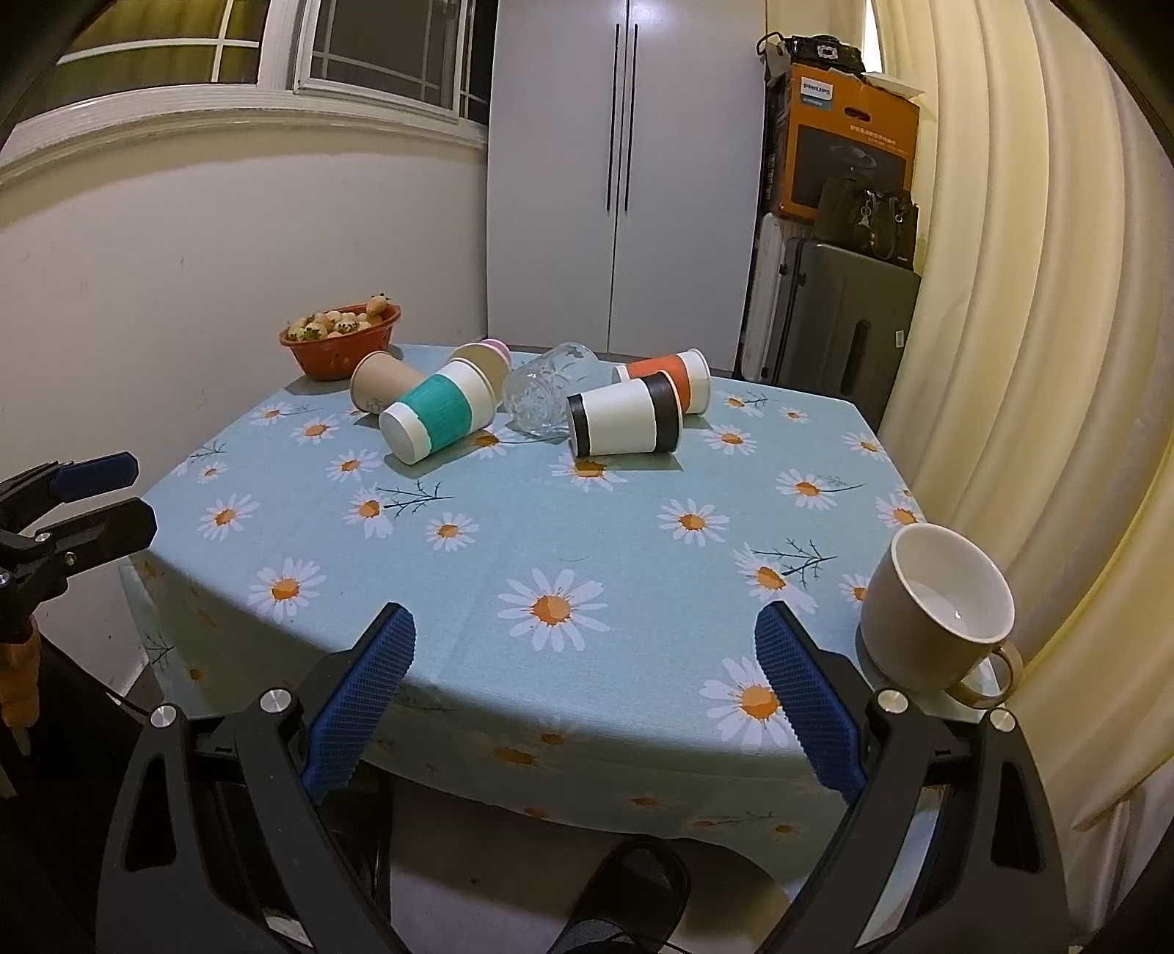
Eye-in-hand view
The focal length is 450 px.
- If you cut out the teal-banded cup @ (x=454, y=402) and the beige mug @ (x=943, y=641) and pasted them in a row reversing their left-to-right order, which would be leftmost, the teal-banded cup or the beige mug?
- The beige mug
- Would taping a card over the right half of the image leave the beige mug mostly uncovered?
- No
